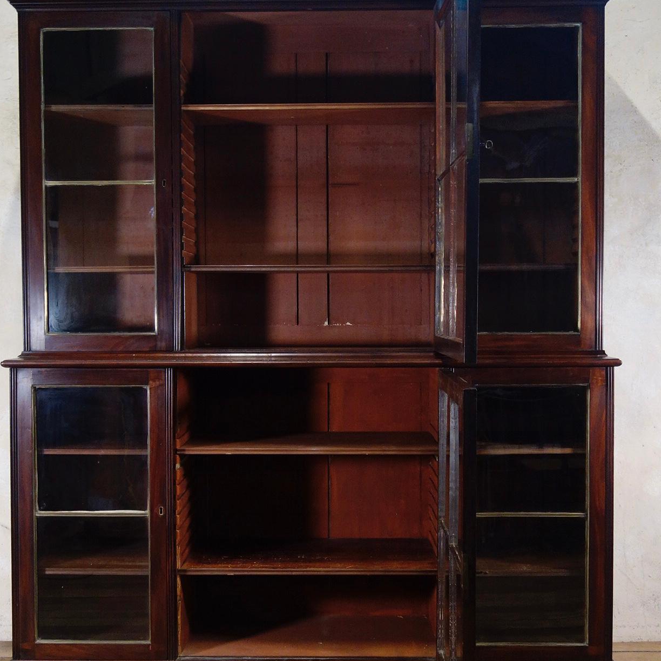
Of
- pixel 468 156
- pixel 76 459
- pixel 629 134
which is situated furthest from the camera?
pixel 629 134

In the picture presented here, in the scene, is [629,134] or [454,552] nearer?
[454,552]

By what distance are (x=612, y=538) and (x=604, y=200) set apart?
1207mm

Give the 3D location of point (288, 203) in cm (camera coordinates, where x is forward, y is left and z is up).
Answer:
(307, 16, 48)

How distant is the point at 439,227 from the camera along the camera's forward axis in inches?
104

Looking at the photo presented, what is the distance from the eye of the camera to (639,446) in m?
3.15

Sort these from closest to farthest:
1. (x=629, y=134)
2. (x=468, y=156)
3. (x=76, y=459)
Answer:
(x=468, y=156) → (x=76, y=459) → (x=629, y=134)

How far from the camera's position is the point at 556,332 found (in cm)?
267

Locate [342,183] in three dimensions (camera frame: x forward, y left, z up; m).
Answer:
(3.06, -0.04, 0.56)

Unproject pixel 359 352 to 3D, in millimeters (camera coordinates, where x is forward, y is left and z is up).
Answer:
(2661, -96, -75)

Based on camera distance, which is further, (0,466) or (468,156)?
(0,466)

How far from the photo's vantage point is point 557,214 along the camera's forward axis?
8.82 feet

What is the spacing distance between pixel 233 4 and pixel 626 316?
72.3 inches

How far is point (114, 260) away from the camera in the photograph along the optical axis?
267 cm

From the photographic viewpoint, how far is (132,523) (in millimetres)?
2647

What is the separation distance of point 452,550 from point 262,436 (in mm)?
903

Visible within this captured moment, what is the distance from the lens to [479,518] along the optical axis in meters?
2.69

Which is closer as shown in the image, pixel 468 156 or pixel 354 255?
pixel 468 156

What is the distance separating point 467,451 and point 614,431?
0.97m

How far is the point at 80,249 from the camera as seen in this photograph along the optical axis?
105 inches

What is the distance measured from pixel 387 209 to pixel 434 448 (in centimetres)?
94

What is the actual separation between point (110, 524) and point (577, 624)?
159 centimetres

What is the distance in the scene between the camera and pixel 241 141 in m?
3.07
